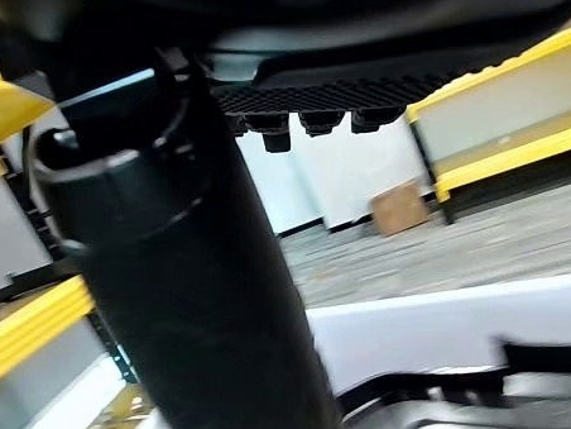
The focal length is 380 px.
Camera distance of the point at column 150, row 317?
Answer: The point at column 150, row 317 sits about 6.3 centimetres away.
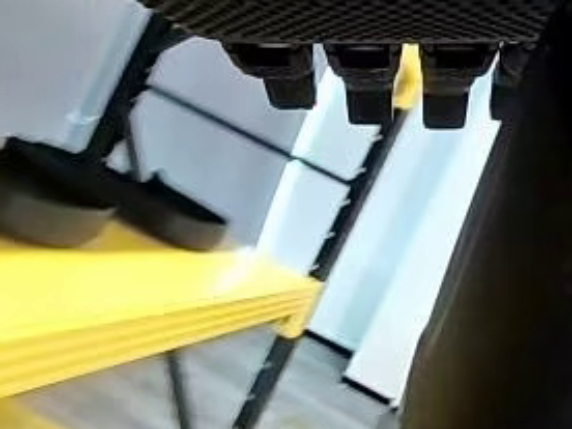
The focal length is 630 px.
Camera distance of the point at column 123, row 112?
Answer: The point at column 123, row 112 sits about 108.9 centimetres away.
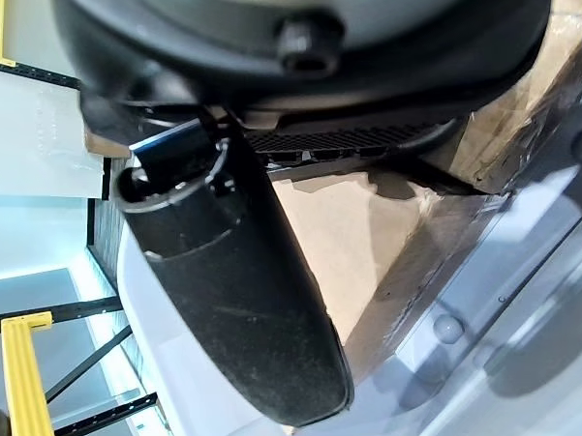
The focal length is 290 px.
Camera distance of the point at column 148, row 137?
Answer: The point at column 148, row 137 sits about 5.8 centimetres away.
